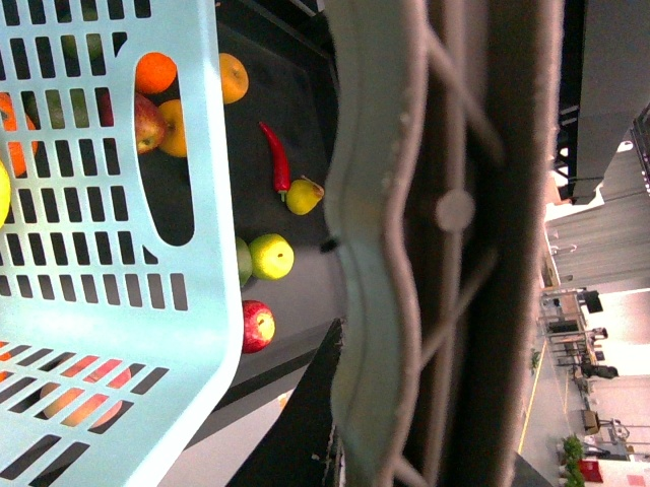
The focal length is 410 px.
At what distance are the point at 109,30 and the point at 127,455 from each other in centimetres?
20.8

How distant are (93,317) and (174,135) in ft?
1.123

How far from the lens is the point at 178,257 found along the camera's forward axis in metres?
0.231

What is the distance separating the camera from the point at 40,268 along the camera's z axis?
0.819 ft

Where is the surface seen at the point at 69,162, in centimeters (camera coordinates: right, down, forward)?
(-15.0, -5.0, 23.7)

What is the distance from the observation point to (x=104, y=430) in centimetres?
20.4

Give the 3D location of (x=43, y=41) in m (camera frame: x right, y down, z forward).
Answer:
(-0.150, -0.111, 0.214)

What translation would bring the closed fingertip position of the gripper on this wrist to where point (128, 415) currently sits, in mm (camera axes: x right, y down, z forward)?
(-104, 60, 94)

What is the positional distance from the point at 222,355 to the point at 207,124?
0.417 feet

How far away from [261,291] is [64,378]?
18.14 inches

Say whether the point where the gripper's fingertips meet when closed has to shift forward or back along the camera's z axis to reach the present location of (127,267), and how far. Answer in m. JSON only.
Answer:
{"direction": "forward", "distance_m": 0.133}

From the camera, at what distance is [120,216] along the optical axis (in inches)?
9.72

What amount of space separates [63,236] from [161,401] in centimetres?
11.4

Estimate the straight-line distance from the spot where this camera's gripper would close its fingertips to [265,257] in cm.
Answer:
54.0

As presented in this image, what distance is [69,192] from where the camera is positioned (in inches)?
9.46

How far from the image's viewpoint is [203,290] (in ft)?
0.760

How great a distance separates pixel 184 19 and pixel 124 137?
0.070 m

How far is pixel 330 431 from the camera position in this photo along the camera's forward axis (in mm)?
67

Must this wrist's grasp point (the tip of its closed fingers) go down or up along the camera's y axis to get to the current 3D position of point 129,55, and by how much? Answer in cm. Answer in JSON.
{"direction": "up", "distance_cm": 12.3}

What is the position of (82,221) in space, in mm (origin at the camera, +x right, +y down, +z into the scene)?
(-138, -15, 230)

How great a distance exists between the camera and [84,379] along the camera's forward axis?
0.217 metres

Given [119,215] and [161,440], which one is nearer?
[161,440]

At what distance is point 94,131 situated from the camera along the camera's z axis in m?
0.220

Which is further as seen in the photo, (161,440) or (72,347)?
(72,347)

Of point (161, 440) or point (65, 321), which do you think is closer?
point (161, 440)
